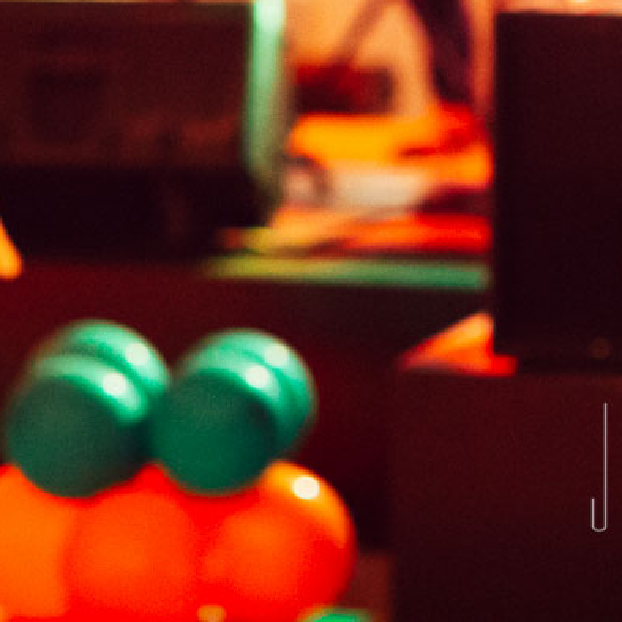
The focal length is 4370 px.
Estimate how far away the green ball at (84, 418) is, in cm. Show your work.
Opposite edges: (1, 426), (149, 426)
Actual size: about 21.8 cm
Size in the image = 149 - 1 = 148 px
Distance = focal length * actual size / size in the image = 4370 * 21.8 / 148 = 643.7 cm
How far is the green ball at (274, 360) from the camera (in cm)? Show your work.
Opposite edges: (212, 334), (305, 436)
Actual size: about 21.5 cm
Size in the image = sqrt((305 - 212)^2 + (436 - 334)^2) = 138 px
Distance = focal length * actual size / size in the image = 4370 * 21.5 / 138 = 680.8 cm
